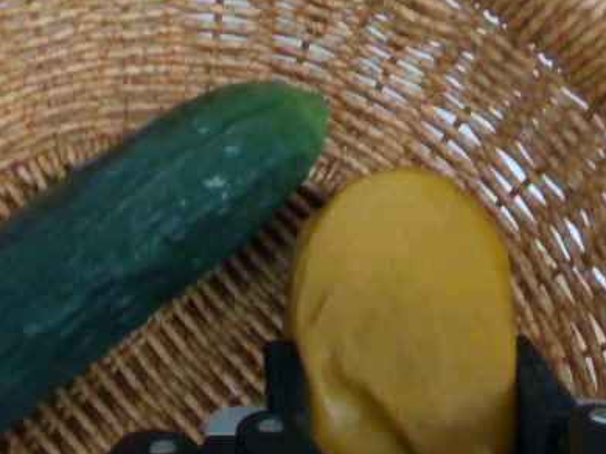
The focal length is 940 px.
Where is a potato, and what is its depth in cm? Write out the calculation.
Pixel: (403, 338)
Edges: (299, 350), (515, 350)
Size in the image = 515 - 299 = 216 px
Actual size: about 4.2 cm
Distance = focal length * actual size / size in the image = 940 * 4.2 / 216 = 18.3 cm
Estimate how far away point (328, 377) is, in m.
0.182
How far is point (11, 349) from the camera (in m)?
0.201
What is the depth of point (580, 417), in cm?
14.5
